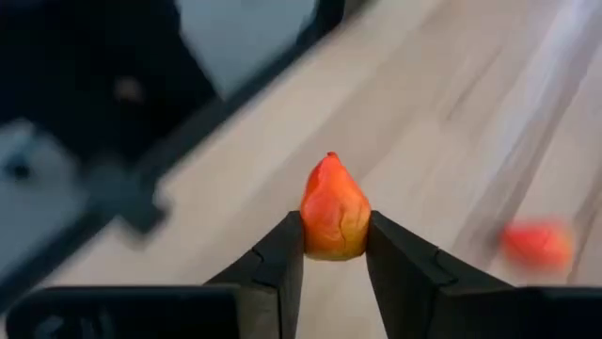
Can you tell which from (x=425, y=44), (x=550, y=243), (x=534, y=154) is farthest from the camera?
(x=425, y=44)

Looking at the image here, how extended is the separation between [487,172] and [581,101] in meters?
0.122

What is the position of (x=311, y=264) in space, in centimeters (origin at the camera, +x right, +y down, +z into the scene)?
(0.5, 5.2, 16.9)

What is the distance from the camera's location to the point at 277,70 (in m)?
0.219

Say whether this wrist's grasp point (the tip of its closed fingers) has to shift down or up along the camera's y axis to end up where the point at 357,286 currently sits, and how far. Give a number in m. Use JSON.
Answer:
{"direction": "down", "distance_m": 0.045}

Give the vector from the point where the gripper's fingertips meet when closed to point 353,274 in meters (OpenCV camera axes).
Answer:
(0.017, 0.039, 0.060)

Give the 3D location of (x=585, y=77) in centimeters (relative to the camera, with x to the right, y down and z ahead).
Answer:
(24.0, -7.9, 25.6)

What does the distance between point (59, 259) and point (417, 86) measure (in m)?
0.249

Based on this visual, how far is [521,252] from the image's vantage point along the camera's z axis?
0.595ft

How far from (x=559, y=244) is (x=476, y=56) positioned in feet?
0.519

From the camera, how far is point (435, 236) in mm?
184

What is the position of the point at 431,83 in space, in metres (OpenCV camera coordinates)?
(0.098, -0.067, 0.232)

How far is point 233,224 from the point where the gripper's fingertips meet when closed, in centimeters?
8.1

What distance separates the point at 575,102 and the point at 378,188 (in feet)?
0.630

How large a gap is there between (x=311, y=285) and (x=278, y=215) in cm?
4.3

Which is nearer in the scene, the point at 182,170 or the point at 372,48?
the point at 182,170

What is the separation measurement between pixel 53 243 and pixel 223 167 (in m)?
0.095

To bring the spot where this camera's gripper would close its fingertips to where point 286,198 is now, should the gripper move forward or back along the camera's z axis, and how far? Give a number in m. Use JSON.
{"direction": "forward", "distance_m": 0.073}

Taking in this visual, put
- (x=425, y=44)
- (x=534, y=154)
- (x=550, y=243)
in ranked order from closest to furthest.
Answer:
1. (x=550, y=243)
2. (x=534, y=154)
3. (x=425, y=44)

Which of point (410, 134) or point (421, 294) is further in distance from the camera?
point (410, 134)

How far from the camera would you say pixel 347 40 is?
0.782 feet

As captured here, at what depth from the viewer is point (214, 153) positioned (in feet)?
0.615

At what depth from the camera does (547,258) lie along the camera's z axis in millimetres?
170

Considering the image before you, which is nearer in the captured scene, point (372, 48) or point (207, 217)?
point (207, 217)

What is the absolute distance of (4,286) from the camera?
0.482 ft

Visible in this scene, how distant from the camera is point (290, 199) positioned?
0.597 feet

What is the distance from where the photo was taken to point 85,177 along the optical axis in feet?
0.545
